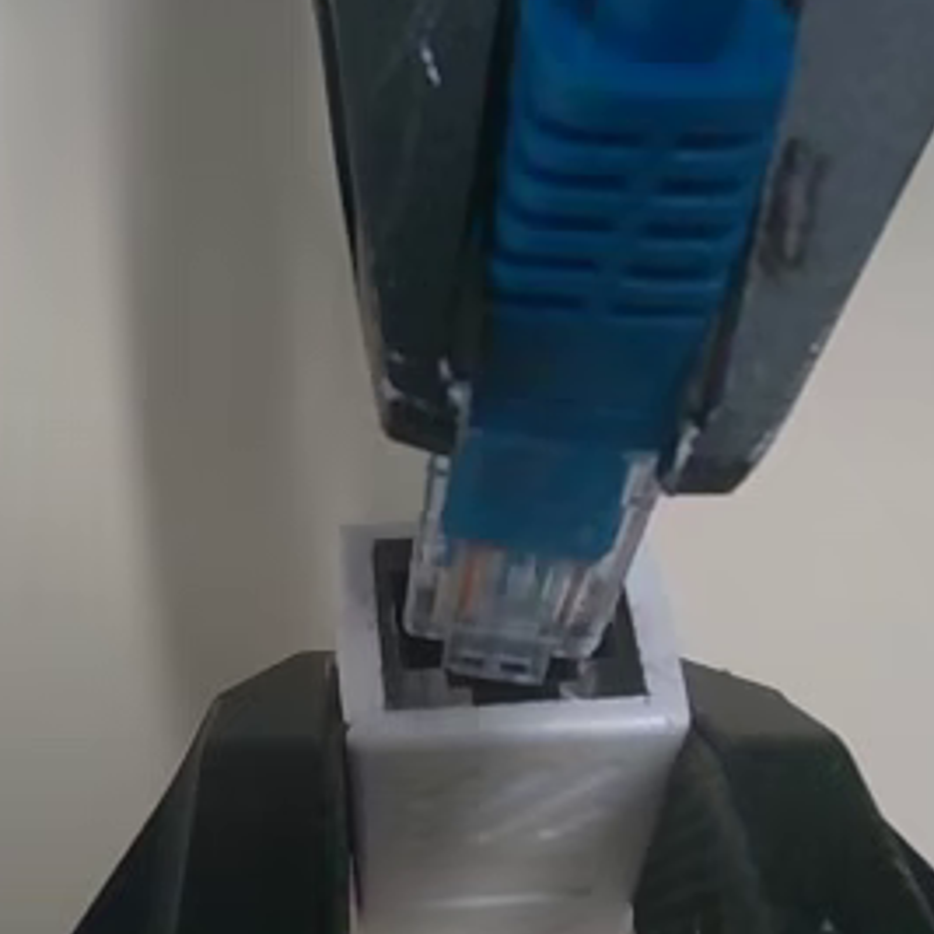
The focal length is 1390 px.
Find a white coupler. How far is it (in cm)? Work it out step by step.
Pixel: (508, 792)
Opposite edges: (346, 763), (685, 744)
Size in the image = √((685 − 346)² + (763 − 744)²) = 340 px
Actual size ≈ 2.0 cm
Distance = focal length × actual size ÷ size in the image = 1390 × 2.0 ÷ 340 = 8.2 cm
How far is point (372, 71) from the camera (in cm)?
6.3
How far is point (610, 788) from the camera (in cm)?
8.4
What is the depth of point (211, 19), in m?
0.144
